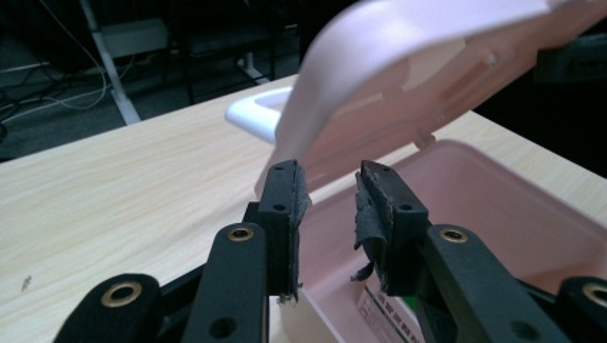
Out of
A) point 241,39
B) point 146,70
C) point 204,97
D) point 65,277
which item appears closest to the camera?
point 65,277

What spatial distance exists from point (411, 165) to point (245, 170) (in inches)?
9.18

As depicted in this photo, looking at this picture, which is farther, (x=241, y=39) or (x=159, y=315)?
(x=241, y=39)

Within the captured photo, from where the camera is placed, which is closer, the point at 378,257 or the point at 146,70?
the point at 378,257

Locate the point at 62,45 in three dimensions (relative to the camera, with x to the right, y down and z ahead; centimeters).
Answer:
(-125.0, -65.7, 160.1)

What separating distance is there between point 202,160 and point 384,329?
317 mm

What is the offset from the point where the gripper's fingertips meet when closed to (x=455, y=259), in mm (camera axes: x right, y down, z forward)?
(20, 11, -51)

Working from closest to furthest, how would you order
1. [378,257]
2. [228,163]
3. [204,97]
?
1. [378,257]
2. [228,163]
3. [204,97]

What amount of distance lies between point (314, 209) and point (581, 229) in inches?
8.26

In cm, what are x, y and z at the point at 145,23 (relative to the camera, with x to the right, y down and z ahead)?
(-74.9, -70.5, 147.0)

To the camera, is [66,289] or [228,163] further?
[228,163]

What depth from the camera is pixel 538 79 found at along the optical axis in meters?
0.215

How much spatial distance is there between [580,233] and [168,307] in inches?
11.96

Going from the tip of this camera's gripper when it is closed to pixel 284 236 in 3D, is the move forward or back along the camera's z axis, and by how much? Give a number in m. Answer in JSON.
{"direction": "back", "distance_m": 0.037}

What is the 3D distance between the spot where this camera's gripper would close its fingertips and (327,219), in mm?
142

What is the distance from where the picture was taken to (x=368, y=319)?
27.7 centimetres

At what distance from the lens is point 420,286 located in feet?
0.248

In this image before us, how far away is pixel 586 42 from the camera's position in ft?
0.651

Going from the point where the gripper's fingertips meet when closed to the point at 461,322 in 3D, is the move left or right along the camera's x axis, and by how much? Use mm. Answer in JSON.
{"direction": "right", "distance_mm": 17}

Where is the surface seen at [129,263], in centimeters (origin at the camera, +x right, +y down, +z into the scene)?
(-18.0, 9.7, 32.1)

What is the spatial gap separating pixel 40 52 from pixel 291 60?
1.409 metres

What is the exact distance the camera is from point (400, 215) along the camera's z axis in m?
0.075

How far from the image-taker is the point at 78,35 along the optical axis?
4.966 ft

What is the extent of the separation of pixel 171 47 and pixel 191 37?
198mm

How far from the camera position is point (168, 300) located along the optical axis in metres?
0.063

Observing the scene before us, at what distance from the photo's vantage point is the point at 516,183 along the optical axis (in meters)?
0.266

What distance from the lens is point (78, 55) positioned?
1.660 meters
